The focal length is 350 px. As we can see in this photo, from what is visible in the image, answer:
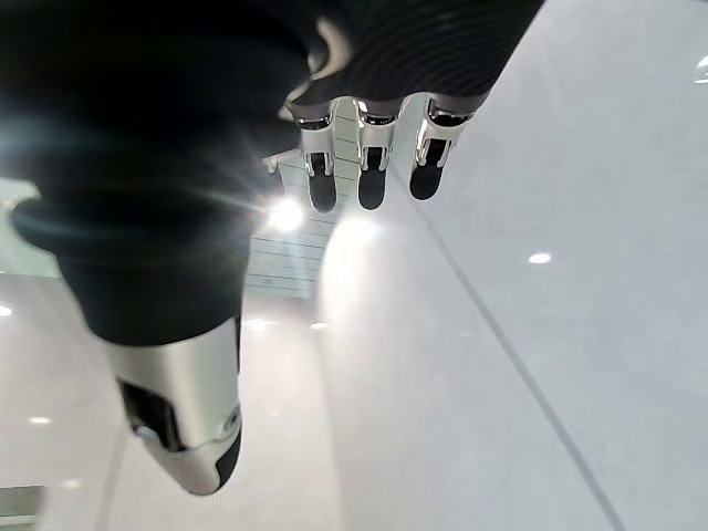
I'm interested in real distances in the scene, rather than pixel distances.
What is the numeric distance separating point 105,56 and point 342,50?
4.4 centimetres

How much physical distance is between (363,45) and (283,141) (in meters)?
0.029

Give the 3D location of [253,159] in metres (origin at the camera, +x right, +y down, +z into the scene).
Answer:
(-0.014, -0.021, 0.058)

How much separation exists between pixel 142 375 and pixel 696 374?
669 mm

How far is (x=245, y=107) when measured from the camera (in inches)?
2.13

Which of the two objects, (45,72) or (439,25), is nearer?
(45,72)

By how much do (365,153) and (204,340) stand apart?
133 millimetres

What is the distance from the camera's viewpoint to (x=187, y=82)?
0.048 metres

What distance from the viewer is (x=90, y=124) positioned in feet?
0.155

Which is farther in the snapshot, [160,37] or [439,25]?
[439,25]

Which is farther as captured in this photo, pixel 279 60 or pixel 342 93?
pixel 342 93

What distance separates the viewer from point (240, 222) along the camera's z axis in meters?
0.061

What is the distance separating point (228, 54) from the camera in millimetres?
47

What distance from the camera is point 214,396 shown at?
0.069 meters

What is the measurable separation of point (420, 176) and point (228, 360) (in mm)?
139

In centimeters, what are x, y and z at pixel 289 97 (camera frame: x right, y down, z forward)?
(-0.9, -3.3, 6.3)

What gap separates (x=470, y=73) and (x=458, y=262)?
847 mm

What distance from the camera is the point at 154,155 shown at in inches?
1.96

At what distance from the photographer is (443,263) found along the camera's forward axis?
95.3cm

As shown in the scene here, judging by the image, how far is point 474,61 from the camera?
83 millimetres

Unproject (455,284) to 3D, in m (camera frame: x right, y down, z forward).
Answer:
(0.304, 0.005, 0.895)
